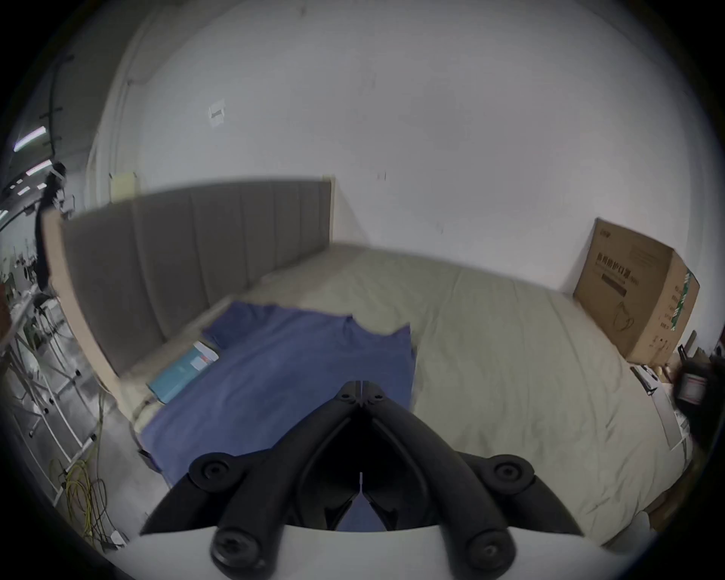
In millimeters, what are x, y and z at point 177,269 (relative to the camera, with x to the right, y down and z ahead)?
(-424, -50, 371)

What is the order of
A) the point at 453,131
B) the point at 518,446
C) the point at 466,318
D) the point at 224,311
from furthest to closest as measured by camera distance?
the point at 453,131 > the point at 466,318 > the point at 224,311 > the point at 518,446

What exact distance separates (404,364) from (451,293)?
412mm

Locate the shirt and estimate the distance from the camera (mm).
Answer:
(281, 366), 370 mm

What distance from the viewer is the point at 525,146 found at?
2.232ft

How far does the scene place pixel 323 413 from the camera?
3.10 inches

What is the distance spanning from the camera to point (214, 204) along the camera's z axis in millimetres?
432

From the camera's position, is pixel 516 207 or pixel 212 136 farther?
pixel 212 136

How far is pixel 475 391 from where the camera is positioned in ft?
1.14

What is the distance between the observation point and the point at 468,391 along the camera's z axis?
34.6 centimetres

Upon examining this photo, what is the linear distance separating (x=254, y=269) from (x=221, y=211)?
0.750 ft

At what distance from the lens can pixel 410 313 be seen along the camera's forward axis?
57.8cm

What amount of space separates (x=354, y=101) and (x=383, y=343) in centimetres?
118.7

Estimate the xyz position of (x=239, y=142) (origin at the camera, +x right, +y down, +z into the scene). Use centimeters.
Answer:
(-86.7, -104.6, 111.4)

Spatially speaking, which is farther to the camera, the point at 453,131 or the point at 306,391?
the point at 453,131

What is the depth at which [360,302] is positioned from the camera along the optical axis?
2.009ft

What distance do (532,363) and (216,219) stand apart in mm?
884

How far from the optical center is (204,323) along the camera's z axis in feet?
1.47
